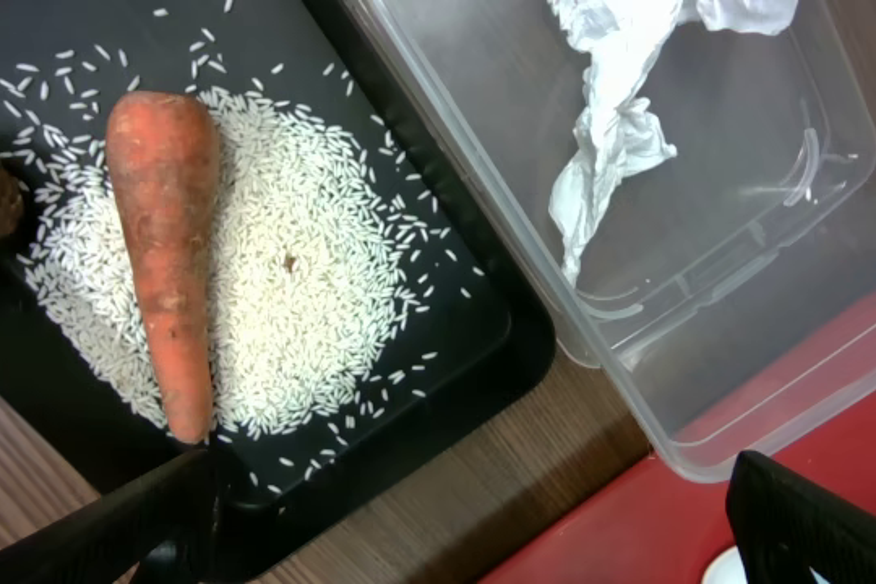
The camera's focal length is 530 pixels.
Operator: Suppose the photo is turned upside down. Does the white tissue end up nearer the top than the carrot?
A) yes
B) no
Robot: B
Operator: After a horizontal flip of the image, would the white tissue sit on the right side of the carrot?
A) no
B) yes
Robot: A
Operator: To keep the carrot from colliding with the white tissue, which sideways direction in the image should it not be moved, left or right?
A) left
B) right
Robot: B
